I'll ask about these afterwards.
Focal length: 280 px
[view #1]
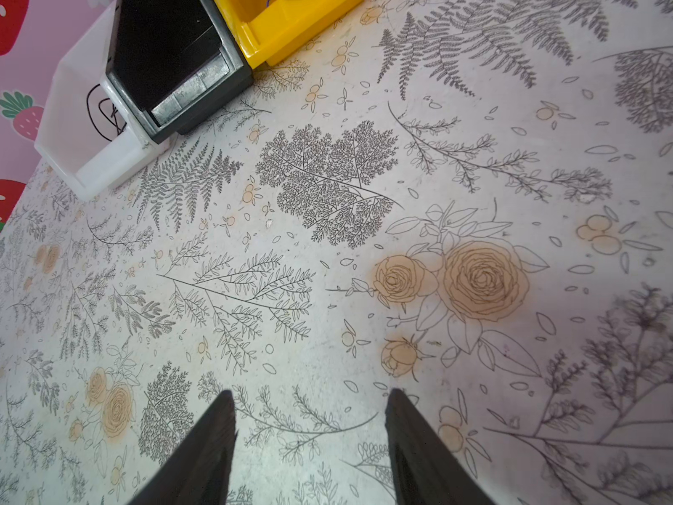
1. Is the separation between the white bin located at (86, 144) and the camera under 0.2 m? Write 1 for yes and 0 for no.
0
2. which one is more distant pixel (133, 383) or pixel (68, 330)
Pixel (68, 330)
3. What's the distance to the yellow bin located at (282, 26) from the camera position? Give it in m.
0.224 m
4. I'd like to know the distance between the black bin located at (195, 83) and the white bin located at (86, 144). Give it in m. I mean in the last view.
0.189 m
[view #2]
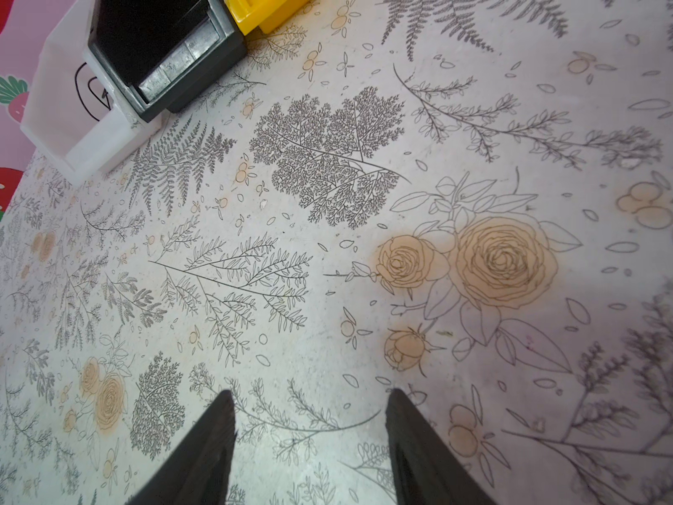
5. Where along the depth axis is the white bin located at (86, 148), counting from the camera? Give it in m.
0.264 m
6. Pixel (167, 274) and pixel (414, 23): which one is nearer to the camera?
Pixel (414, 23)
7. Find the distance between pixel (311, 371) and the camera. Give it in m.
0.155 m
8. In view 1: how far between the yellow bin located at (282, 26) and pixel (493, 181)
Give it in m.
0.198 m
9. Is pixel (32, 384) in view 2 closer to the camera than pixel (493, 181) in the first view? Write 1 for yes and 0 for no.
0
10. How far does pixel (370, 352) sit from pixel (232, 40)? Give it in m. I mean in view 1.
0.252 m
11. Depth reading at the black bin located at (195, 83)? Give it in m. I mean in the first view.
0.244 m
